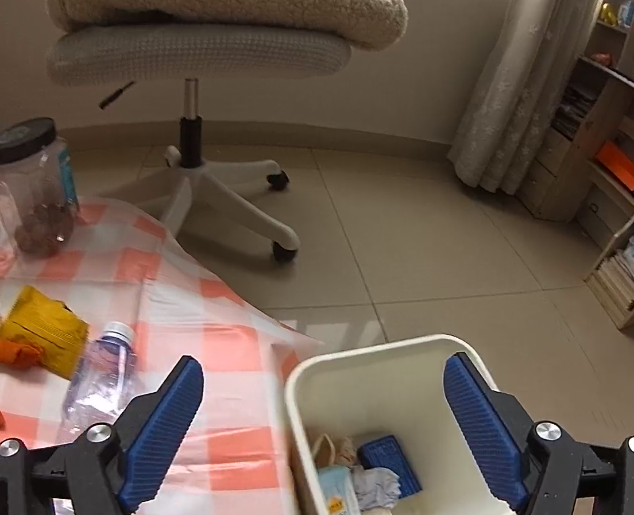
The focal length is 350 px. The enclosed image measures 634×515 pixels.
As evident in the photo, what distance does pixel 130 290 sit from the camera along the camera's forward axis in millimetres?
352

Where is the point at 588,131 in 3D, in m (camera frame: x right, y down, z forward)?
(1.042, -0.499, 1.005)

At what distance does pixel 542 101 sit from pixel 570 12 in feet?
1.243

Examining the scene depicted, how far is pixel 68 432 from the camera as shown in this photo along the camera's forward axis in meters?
0.203

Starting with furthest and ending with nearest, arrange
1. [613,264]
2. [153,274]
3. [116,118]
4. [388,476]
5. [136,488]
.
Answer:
[116,118] > [613,264] > [388,476] > [153,274] > [136,488]

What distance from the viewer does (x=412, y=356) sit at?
377 mm

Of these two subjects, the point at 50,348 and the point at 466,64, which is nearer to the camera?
the point at 50,348

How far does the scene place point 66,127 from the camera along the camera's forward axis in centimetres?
100.7

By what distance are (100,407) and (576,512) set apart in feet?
2.693

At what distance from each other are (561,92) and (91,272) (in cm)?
148.6

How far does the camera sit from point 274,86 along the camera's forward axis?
3.721ft

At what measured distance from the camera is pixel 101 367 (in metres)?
0.236

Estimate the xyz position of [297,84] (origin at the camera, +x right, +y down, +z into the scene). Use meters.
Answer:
(-0.070, -0.609, 1.142)

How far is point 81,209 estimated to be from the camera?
434 millimetres

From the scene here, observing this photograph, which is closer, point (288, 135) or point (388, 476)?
point (388, 476)

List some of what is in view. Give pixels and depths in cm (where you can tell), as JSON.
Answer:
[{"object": "white trash bin", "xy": [307, 376], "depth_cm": 33.1}, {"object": "yellow wrapper", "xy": [43, 329], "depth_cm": 26.7}, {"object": "blue box", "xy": [391, 461], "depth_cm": 46.4}, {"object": "clear plastic bottle", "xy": [100, 380]}, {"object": "office chair", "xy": [198, 54], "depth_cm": 37.4}]

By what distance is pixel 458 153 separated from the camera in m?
1.263

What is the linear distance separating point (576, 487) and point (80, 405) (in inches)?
11.52
